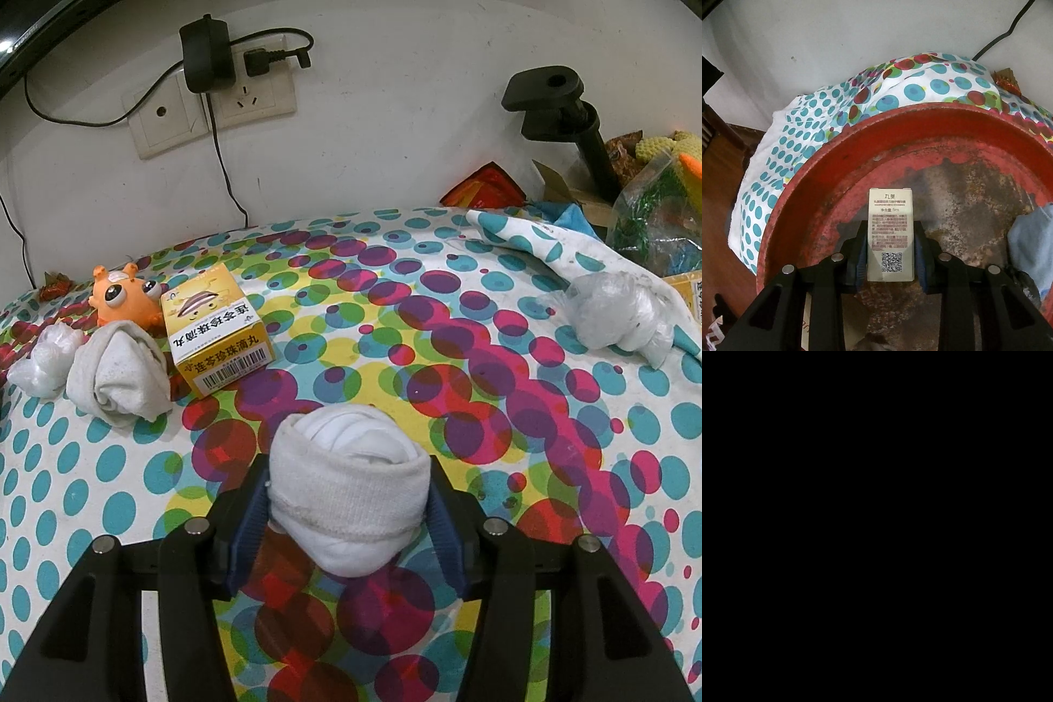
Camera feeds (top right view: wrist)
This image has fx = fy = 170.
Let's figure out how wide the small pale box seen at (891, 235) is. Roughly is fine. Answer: 3cm.
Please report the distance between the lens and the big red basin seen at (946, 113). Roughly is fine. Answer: 14cm.
